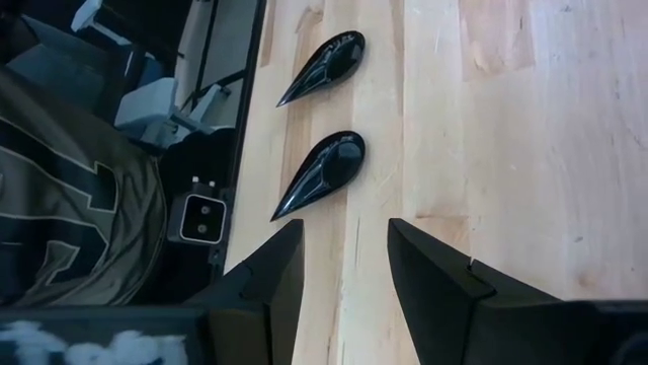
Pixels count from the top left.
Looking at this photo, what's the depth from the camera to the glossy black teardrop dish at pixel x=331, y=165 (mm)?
262 millimetres
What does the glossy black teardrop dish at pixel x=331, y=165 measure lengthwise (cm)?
9.2 centimetres
